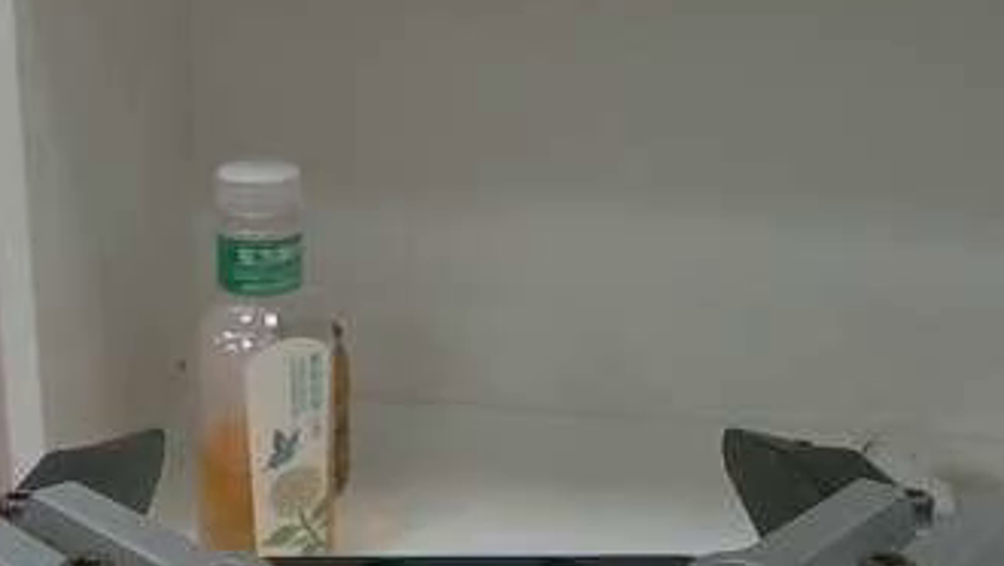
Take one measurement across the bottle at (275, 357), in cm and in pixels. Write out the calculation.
Actual span ≈ 6.2 cm
Endpoints: (197, 359), (328, 356)
Apparent span = √((328 − 197)² + (359 − 356)²) = 131 px
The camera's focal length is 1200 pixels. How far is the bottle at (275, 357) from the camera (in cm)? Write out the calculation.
Distance = focal length × actual span ÷ apparent span = 1200 × 6.2 ÷ 131 = 56.8 cm
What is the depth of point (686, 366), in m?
0.756
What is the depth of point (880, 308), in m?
0.728
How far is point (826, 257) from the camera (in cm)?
72.6
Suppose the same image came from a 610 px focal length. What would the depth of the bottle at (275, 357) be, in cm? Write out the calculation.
Distance = focal length × actual span ÷ apparent span = 610 × 6.2 ÷ 131 = 28.9 cm
